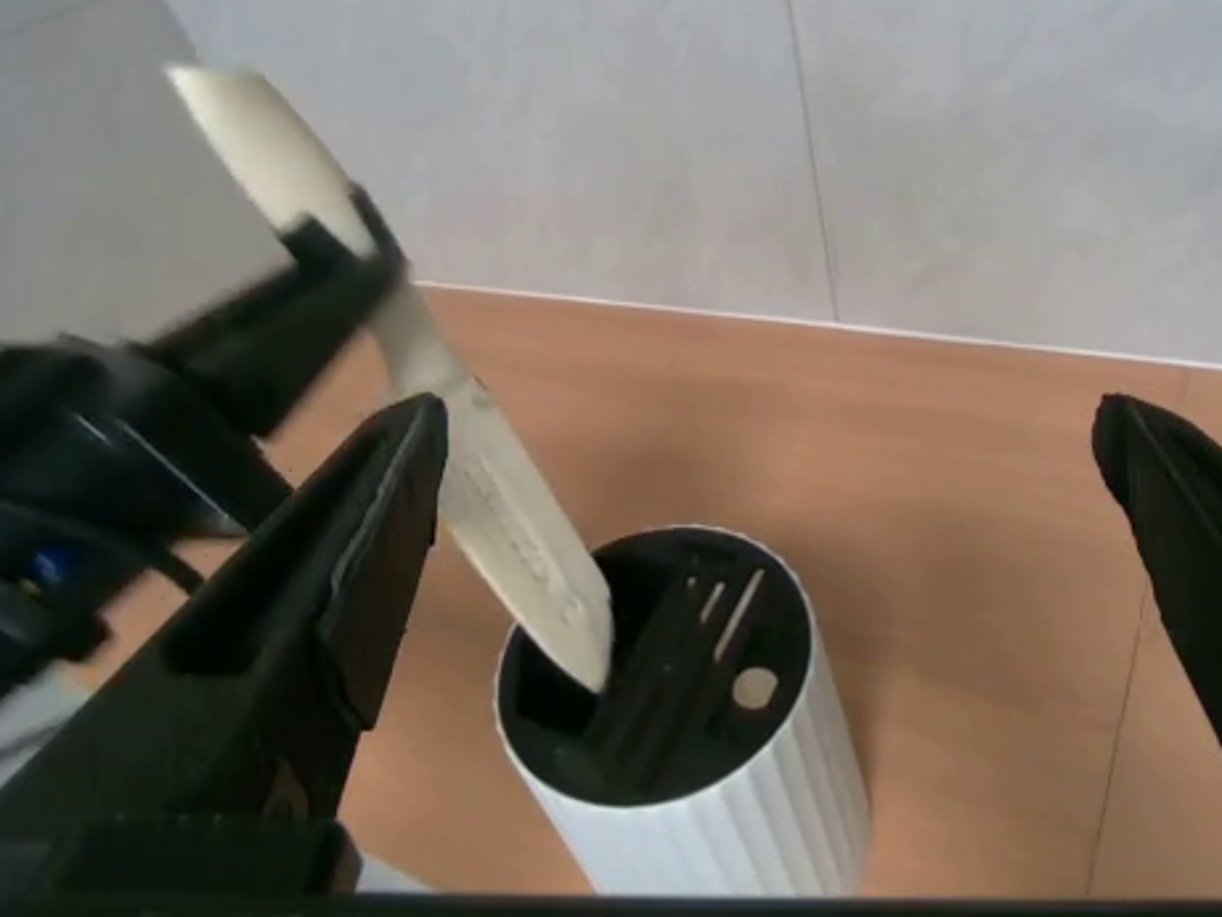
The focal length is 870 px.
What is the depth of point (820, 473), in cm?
72.7
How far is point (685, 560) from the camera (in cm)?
41.5
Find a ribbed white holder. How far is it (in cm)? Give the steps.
Position in the image: (759, 836)
Endpoints: (573, 850), (851, 746)
Apparent size = √((851 − 573)² + (850 − 746)²) = 297 px
Real size ≈ 13.4 cm
Distance = focal length × real size ÷ apparent size = 870 × 13.4 ÷ 297 = 39.3 cm
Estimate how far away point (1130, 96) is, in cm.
60.5
